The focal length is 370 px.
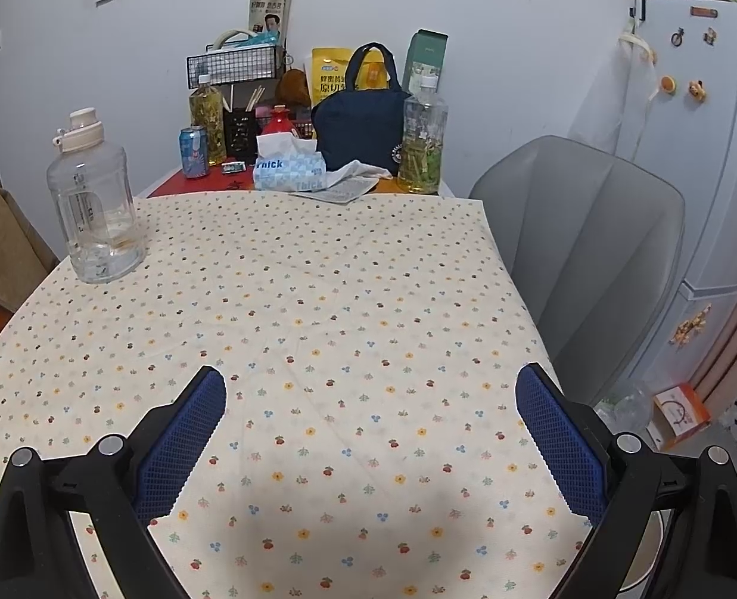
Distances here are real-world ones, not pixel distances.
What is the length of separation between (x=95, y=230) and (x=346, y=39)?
870 millimetres

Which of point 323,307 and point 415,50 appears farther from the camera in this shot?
point 415,50

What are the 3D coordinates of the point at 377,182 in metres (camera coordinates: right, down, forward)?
(0.019, -0.241, 0.732)

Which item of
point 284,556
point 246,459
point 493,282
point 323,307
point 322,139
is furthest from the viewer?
point 322,139

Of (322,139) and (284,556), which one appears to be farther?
(322,139)

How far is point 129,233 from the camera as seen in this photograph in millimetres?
424

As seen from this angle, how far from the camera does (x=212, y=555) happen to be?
0.188m

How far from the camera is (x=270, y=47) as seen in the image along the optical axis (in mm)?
756

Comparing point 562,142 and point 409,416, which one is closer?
point 409,416

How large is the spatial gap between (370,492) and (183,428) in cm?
19.7

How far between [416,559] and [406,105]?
2.296ft

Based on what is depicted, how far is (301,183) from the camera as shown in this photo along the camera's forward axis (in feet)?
2.144

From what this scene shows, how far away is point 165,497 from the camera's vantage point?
70 mm

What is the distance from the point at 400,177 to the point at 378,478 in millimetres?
610

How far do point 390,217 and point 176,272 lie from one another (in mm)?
352

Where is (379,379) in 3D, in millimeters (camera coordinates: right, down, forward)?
(10, 74, 332)

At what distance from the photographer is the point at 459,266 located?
0.496 metres

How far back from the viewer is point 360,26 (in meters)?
0.839

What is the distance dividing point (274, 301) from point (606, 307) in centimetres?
55.7

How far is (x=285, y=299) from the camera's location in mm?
414

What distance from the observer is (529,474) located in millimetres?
251

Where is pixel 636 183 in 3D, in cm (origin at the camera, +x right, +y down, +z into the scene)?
(50.6, -20.4, 53.0)

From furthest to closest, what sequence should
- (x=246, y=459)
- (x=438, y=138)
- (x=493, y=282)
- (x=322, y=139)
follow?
(x=322, y=139), (x=438, y=138), (x=493, y=282), (x=246, y=459)
